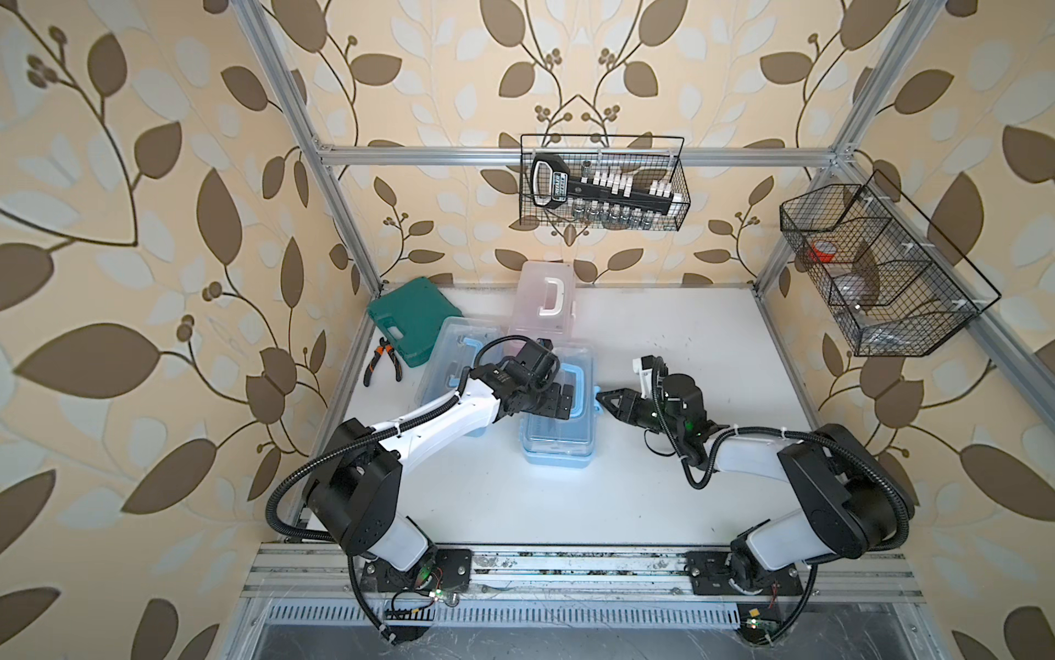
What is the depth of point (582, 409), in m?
0.837
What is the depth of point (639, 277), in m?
1.241
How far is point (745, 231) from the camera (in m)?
1.107
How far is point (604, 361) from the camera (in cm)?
110.0
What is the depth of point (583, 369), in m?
0.890
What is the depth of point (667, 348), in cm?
108.3
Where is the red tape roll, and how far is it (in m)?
(821, 251), 0.822 m
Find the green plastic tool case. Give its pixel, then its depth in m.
(412, 313), 1.092 m
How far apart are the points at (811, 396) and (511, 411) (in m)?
0.854
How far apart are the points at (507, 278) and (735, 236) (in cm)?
66.0
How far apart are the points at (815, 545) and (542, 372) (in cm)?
43.6
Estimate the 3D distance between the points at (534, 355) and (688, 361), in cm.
56.0
